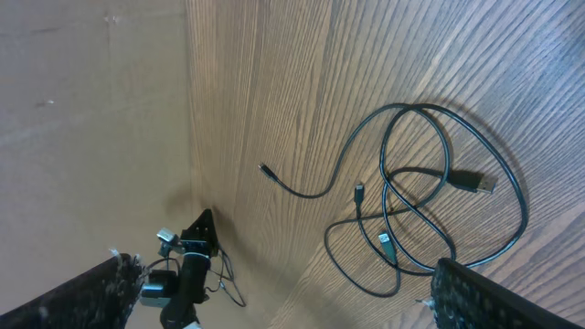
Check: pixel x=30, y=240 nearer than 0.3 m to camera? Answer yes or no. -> No
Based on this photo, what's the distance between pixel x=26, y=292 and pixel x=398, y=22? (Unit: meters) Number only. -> 0.825
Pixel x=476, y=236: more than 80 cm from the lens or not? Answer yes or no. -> No
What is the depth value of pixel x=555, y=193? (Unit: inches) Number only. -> 9.9
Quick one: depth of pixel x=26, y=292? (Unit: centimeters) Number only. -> 60.7
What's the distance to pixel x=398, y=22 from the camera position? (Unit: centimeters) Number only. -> 27.1
